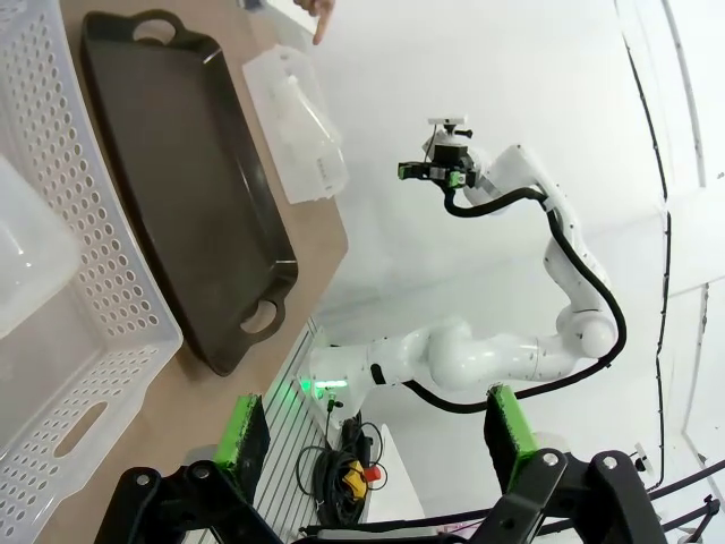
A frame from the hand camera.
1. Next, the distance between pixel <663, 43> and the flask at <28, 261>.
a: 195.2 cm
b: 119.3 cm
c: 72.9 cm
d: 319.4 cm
a
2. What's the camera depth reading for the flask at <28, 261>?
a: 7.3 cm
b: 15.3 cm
b
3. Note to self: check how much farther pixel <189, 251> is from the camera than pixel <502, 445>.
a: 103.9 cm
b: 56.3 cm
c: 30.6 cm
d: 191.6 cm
c
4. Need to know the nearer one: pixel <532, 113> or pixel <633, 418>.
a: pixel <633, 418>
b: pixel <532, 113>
b
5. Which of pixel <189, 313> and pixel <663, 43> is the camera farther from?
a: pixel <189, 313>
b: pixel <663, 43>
b
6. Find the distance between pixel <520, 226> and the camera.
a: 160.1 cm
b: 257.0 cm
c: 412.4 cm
a
